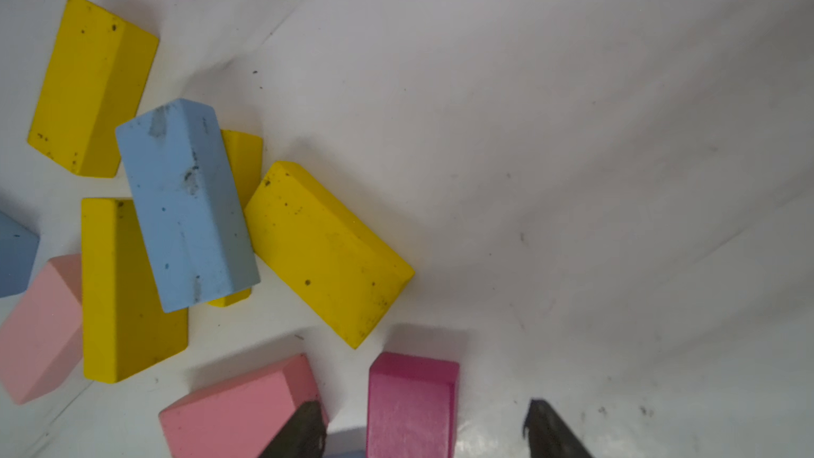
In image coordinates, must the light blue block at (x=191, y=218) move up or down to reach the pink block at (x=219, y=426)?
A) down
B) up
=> A
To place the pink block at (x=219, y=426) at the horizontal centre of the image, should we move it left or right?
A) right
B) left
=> A
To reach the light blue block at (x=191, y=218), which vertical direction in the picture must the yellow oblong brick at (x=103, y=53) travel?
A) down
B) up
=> A
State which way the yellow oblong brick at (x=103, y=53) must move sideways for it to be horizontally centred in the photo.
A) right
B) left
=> A
